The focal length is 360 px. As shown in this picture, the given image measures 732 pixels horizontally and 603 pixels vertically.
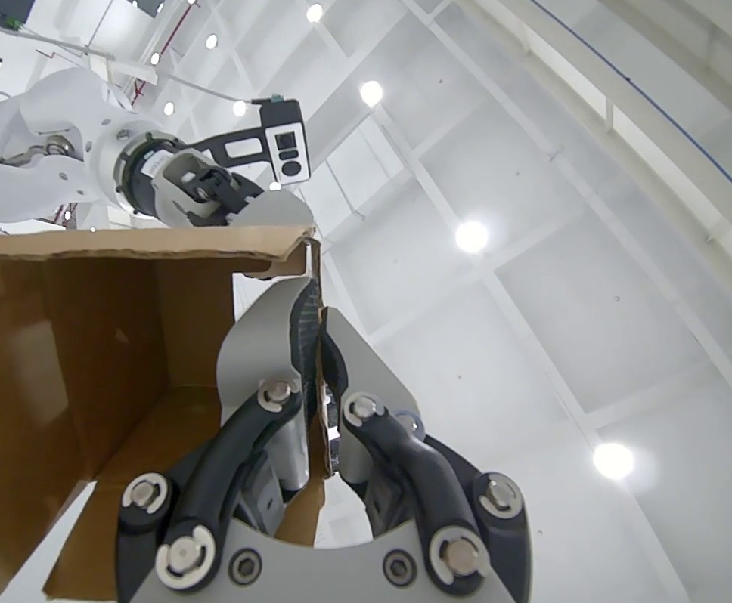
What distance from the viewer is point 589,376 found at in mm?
4543

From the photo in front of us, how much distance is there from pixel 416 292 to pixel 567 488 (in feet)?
10.400

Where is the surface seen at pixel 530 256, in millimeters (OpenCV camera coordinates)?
(2040, -557, 4764)

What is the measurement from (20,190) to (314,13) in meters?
7.821

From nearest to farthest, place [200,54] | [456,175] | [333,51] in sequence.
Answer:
[456,175] → [333,51] → [200,54]

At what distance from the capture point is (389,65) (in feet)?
19.441

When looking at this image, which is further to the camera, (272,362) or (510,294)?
(510,294)

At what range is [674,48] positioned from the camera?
12.176ft

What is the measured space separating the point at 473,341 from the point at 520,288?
904mm

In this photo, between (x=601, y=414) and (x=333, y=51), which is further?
(x=333, y=51)

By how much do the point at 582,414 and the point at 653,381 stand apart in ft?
2.751

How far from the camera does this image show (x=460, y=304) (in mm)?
5147

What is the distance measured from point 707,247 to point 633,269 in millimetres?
691

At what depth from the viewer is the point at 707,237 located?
3977mm

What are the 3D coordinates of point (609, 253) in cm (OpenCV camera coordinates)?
(279.6, -55.1, 442.6)

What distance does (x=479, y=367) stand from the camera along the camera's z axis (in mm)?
5025

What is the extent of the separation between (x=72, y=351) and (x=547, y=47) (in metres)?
5.477

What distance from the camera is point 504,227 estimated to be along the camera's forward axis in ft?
16.095

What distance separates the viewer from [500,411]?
4.909m

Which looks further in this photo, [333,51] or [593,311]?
[333,51]

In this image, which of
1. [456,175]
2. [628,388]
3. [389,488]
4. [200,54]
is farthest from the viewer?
[200,54]

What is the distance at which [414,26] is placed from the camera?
18.701 feet

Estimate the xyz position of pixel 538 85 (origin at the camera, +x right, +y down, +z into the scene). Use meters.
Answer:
(2.124, -2.680, 4.709)
